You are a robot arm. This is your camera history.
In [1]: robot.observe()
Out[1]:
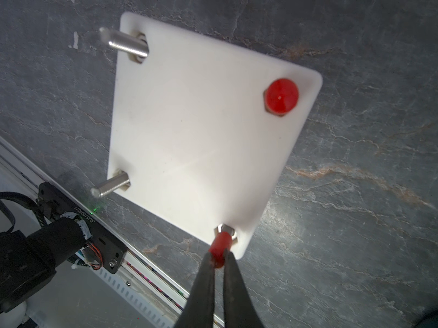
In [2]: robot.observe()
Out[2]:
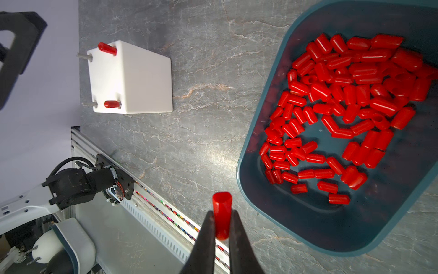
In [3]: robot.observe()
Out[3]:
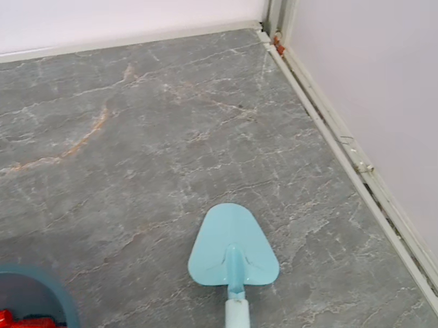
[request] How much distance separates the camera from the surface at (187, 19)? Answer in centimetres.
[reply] 50.3 centimetres
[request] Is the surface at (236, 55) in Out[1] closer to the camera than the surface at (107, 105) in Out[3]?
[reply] yep
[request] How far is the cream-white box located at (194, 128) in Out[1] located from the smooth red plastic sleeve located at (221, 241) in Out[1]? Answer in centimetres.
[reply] 6.0 centimetres
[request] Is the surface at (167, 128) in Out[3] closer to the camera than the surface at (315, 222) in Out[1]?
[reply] nope
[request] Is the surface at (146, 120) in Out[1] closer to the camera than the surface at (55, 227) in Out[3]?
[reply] yep
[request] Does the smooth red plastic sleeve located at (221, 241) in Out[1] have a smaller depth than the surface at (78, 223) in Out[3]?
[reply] yep
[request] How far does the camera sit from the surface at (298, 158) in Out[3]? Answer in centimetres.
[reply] 39.3 centimetres
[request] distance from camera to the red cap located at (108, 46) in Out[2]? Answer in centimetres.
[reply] 23.6 centimetres
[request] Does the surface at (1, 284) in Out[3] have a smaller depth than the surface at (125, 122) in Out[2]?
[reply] yep
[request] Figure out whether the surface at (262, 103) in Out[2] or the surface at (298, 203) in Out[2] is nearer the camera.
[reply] the surface at (262, 103) in Out[2]
